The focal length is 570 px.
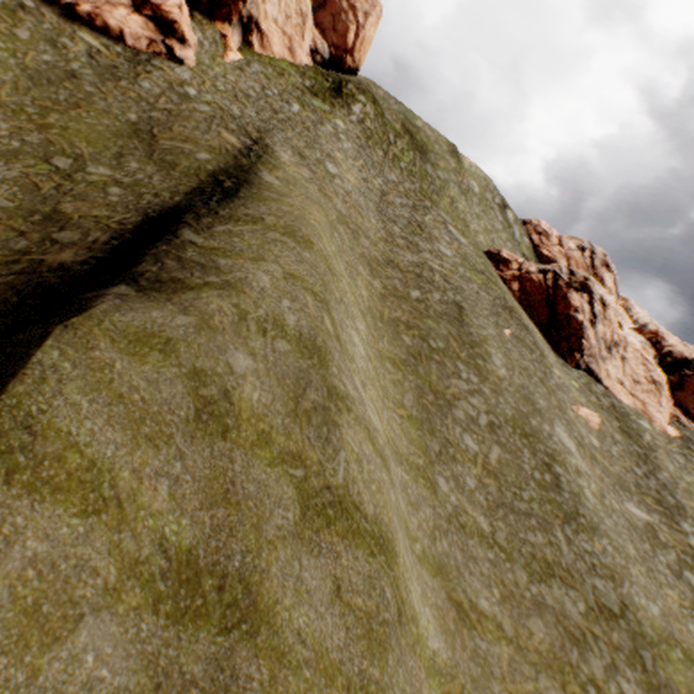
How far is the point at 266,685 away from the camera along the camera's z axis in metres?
10.3

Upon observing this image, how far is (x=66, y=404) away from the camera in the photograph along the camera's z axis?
35.1 ft

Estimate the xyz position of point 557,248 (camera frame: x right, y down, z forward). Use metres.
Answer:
(24.28, -11.68, 64.75)

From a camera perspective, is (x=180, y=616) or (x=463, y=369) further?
(x=463, y=369)

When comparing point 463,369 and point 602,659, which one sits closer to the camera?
point 602,659

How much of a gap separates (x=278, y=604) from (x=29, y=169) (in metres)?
19.9

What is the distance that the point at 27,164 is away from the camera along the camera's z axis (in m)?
22.5

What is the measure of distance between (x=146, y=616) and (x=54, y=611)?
1.50 meters

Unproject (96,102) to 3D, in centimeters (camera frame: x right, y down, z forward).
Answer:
(-1314, -1293, 2842)

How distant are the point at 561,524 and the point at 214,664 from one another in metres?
17.8

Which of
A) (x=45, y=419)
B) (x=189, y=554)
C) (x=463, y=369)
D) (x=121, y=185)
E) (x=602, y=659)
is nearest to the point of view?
(x=45, y=419)

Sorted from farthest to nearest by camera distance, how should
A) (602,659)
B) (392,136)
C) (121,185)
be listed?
(392,136) → (121,185) → (602,659)

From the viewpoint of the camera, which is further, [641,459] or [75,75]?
[641,459]

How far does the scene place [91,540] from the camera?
985cm

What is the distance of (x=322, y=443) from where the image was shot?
14.7 metres

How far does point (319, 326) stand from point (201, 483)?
6908 millimetres

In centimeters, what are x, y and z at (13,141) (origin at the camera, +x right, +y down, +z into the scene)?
(-1421, -882, 2321)

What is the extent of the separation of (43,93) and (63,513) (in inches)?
993

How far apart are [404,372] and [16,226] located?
1628cm

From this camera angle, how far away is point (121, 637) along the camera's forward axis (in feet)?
30.9

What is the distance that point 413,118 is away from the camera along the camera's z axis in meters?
56.5

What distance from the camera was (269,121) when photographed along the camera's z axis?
36.5m

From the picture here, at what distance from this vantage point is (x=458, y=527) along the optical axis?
20.3 m
